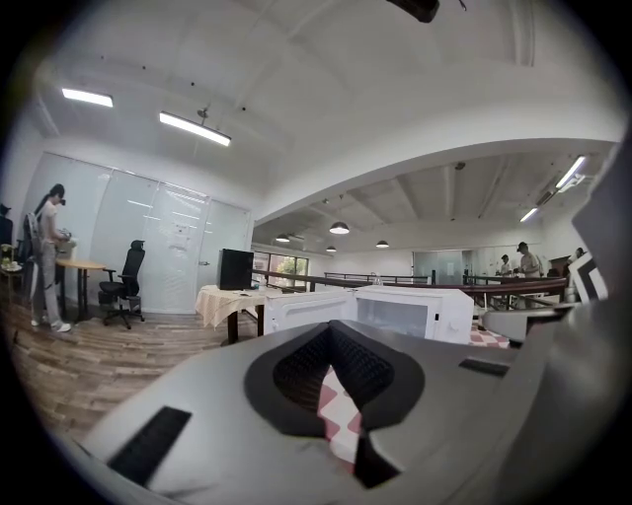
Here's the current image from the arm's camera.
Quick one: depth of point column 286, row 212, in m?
2.760 m
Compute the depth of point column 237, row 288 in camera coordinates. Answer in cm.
161.3 cm
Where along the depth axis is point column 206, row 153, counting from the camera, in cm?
234.6 cm
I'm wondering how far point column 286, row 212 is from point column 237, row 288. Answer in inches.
66.2 in
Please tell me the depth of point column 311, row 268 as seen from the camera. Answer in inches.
205.9 in
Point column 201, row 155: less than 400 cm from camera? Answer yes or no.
Yes
